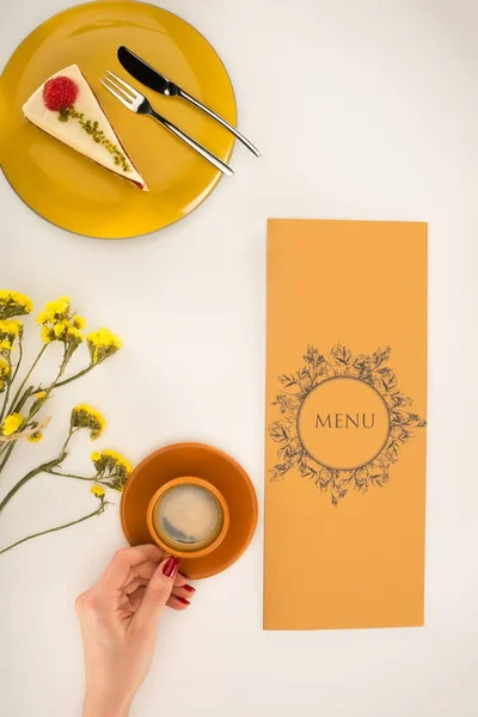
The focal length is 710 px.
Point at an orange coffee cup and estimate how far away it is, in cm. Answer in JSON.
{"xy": [177, 541], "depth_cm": 61.8}
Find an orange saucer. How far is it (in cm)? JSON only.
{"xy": [198, 469], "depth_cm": 63.2}
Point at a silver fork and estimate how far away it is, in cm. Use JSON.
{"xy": [146, 109], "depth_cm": 60.7}
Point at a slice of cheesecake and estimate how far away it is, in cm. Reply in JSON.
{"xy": [80, 122], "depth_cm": 60.1}
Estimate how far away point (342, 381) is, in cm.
64.7
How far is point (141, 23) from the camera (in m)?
0.610
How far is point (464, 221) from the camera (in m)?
0.654
